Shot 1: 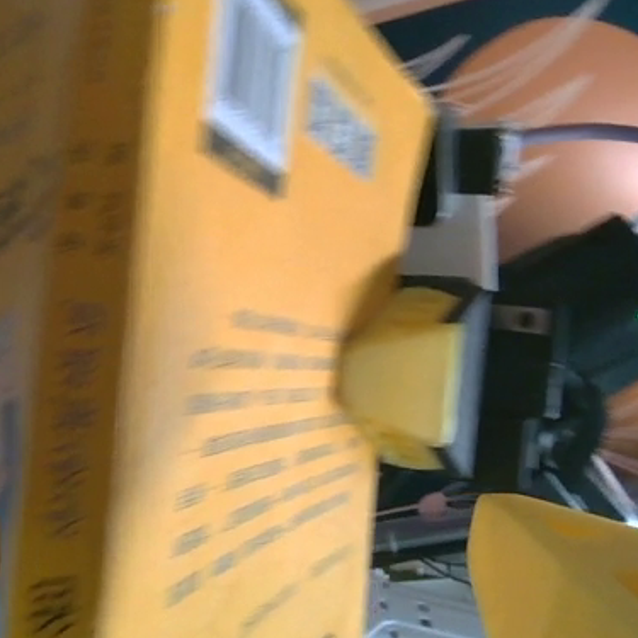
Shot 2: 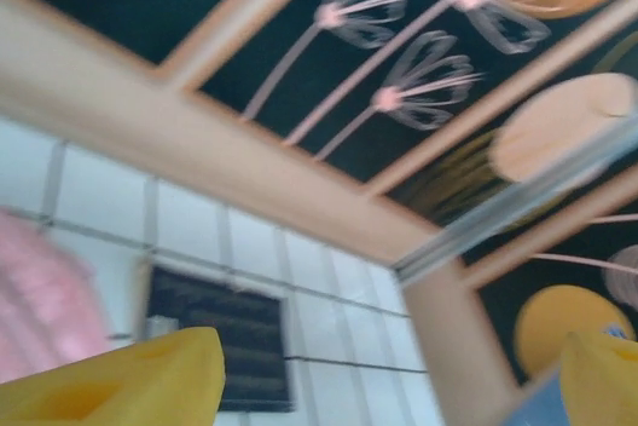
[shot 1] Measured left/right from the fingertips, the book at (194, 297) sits 0.6 cm to the left.
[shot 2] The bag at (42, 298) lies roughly 29.3 cm from the fingertips.
